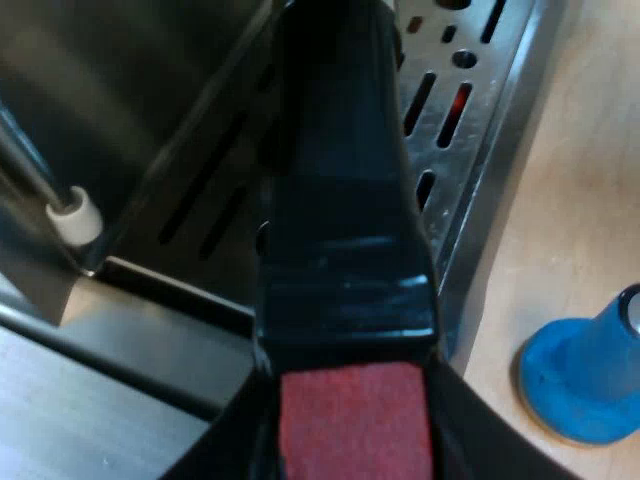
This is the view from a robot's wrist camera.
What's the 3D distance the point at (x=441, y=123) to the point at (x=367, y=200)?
It comes to 164 mm.
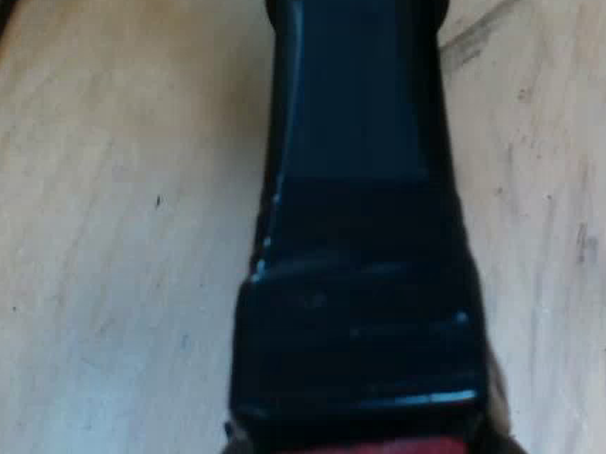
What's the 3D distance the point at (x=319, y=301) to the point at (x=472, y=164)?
It comes to 200 mm.
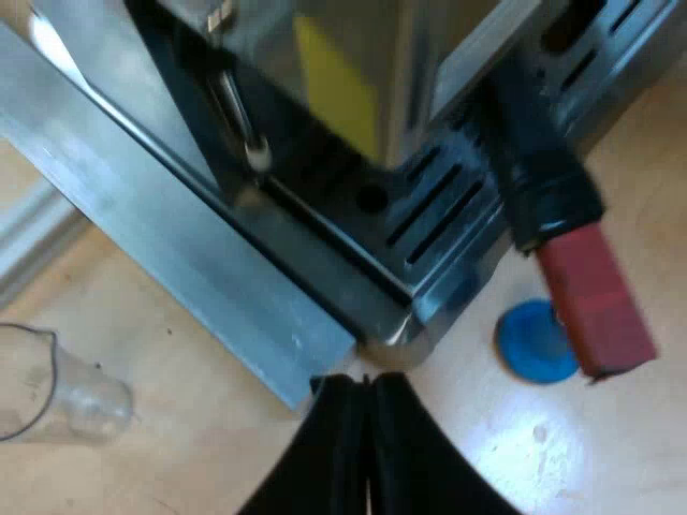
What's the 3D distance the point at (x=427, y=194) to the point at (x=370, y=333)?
It comes to 83 mm.
